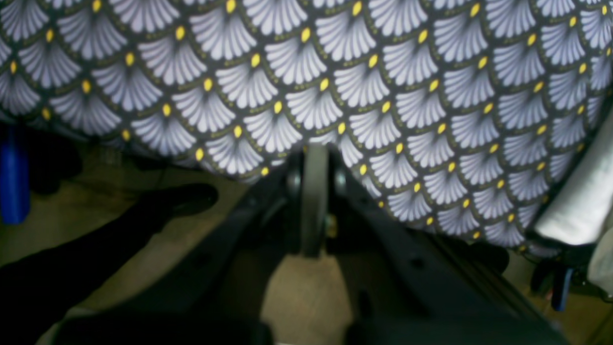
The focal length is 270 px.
Seen from the camera, the surface at (203, 226) lies at a depth of 103.2 centimeters.
By my estimate, the surface at (498, 198) is 18.2 centimeters from the camera.
The depth of the surface at (98, 45) is 13.4 centimeters.
The surface at (379, 111) has a depth from the camera of 15.6 centimeters.
The estimated depth of the surface at (454, 92) from the camera is 15.4 centimeters.
Relative to the camera, the surface at (268, 67) sits at a depth of 14.3 centimeters.
